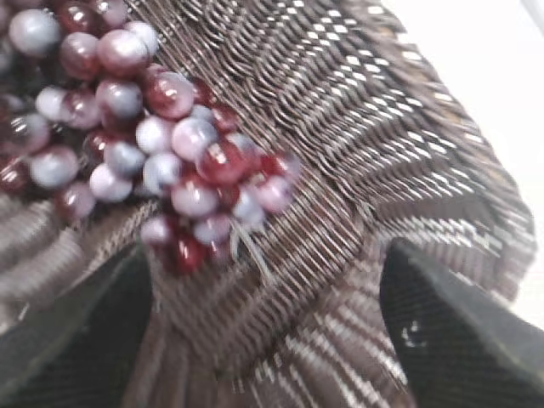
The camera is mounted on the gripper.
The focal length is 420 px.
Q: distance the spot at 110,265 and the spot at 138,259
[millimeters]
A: 8 millimeters
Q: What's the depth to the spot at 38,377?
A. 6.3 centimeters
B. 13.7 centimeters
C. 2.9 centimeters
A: A
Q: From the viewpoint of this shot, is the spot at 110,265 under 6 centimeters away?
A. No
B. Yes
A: A
